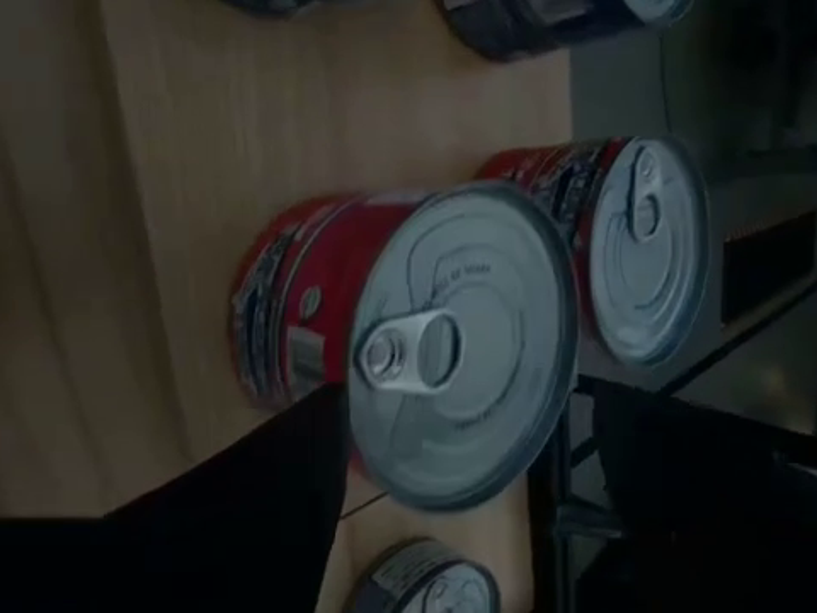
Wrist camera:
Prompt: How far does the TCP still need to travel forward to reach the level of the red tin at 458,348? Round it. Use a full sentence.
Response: Measured along the approach axis, the fingertips are short of the red tin at 458,348 by 3 centimetres.

